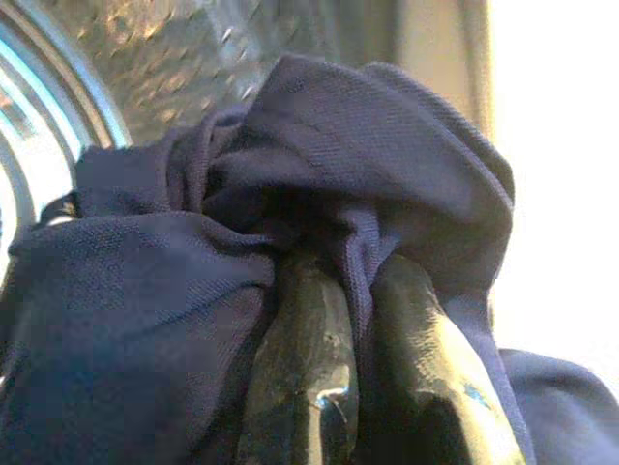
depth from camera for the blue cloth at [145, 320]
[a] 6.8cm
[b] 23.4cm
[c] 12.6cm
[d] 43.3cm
[a]
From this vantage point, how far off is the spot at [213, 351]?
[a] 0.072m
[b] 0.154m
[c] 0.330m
[a]
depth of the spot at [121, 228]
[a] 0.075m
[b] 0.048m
[a]
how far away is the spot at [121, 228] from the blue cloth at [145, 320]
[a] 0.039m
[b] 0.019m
[b]
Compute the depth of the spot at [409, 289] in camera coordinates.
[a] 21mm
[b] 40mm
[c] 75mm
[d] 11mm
[c]
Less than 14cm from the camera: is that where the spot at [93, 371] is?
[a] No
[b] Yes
[b]
